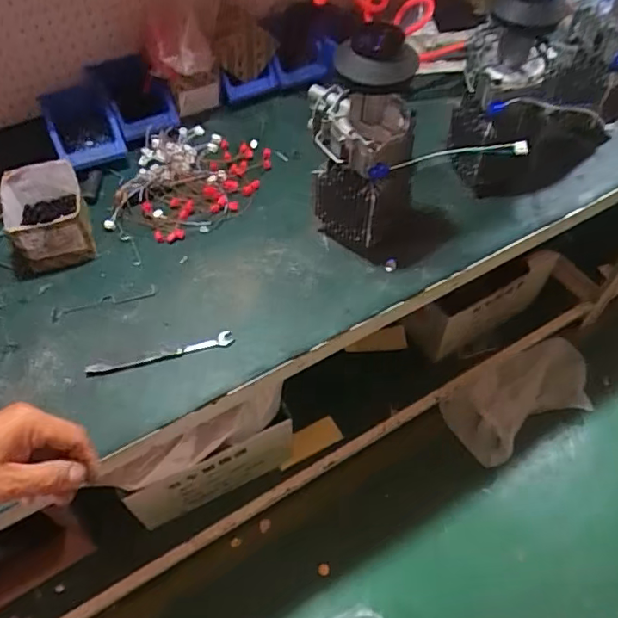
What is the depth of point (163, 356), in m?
0.785
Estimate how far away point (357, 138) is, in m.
0.738
